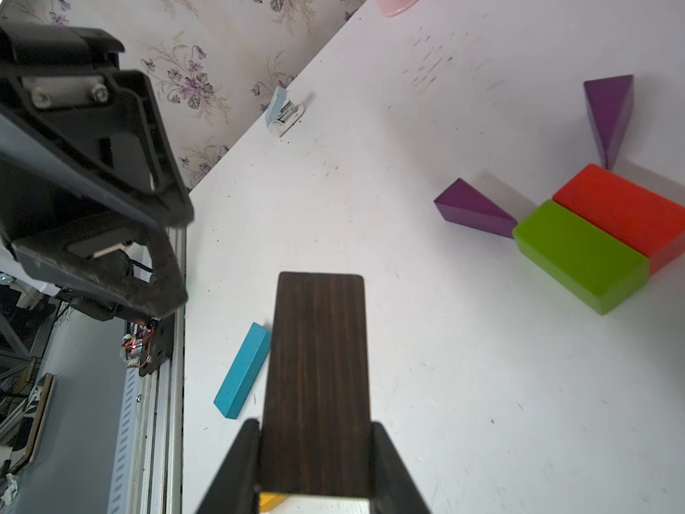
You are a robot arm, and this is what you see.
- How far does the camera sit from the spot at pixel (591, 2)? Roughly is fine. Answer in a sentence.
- That's 0.31 m.
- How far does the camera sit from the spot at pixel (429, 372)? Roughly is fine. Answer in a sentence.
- That's 0.25 m.
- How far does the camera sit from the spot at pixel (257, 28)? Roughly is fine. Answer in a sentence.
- That's 0.60 m.
